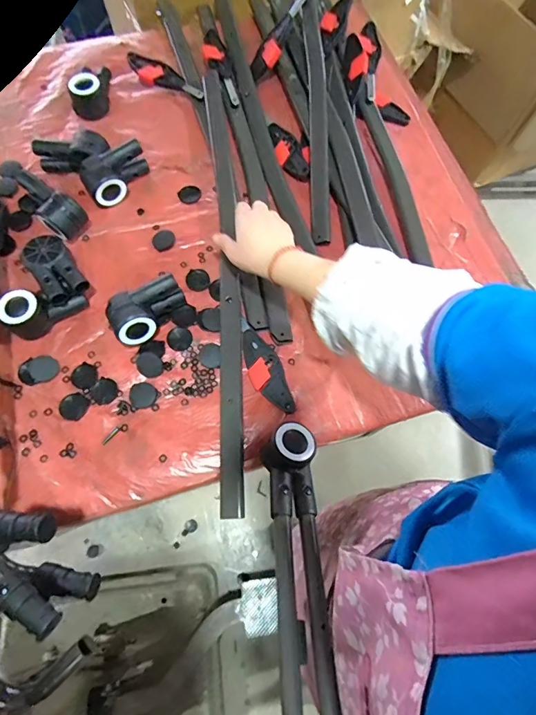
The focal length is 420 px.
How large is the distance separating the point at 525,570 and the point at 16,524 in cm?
41.4

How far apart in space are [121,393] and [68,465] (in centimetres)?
10.7

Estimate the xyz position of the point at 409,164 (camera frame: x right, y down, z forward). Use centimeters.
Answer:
(23.8, -32.2, 70.1)

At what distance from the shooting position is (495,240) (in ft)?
2.166

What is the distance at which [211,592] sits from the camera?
1143mm

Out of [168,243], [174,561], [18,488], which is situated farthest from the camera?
[174,561]

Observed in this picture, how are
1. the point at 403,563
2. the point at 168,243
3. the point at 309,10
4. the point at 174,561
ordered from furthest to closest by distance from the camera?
1. the point at 174,561
2. the point at 309,10
3. the point at 168,243
4. the point at 403,563

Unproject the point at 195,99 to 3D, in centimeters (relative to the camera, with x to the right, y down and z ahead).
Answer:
(-12.5, -44.6, 72.2)

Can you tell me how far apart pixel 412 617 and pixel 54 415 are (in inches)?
18.79

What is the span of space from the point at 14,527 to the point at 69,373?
0.715ft

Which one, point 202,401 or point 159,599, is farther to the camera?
point 159,599

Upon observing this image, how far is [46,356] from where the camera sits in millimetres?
564

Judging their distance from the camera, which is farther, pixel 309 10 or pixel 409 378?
pixel 309 10

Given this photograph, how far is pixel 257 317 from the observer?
0.583 meters

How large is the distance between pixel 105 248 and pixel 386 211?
43.3 cm

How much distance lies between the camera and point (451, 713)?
0.182 metres

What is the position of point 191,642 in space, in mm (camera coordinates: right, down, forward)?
(-196, 728, 1071)

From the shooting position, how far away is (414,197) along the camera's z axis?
0.678 meters

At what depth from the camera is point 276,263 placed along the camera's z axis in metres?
0.483

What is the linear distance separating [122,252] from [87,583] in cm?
43.8

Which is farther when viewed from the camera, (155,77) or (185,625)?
(185,625)

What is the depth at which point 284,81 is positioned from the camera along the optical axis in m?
0.751

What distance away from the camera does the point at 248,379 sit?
0.555m
